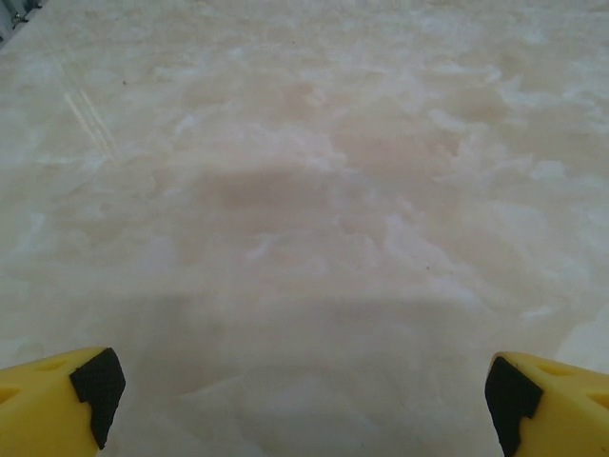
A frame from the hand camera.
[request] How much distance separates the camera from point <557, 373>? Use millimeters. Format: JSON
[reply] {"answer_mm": 77}
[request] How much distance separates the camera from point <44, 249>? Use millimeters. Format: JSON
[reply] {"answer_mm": 180}
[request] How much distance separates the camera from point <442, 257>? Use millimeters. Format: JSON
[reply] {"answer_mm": 166}
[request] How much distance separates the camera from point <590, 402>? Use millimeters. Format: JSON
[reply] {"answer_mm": 66}
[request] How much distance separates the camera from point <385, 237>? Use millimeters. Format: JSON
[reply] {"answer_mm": 174}
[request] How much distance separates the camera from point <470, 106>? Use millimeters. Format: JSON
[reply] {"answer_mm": 228}
